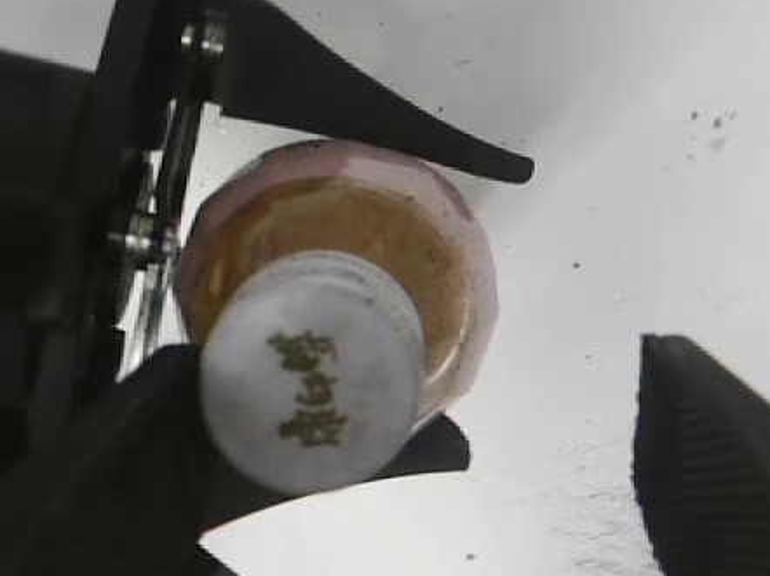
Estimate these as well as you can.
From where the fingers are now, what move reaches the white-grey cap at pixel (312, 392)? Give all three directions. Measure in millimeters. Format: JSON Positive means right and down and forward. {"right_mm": -16, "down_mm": -5, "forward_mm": -3}
